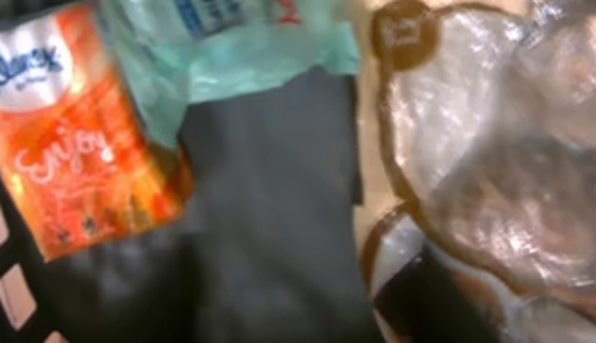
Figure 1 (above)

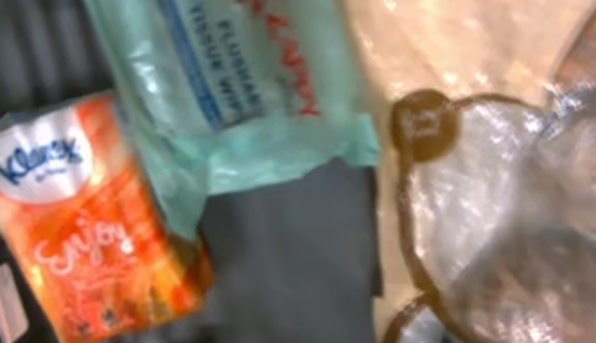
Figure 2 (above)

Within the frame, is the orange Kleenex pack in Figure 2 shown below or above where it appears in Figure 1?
below
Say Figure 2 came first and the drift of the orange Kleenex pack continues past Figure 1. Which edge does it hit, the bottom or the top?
the top
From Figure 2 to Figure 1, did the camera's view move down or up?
down
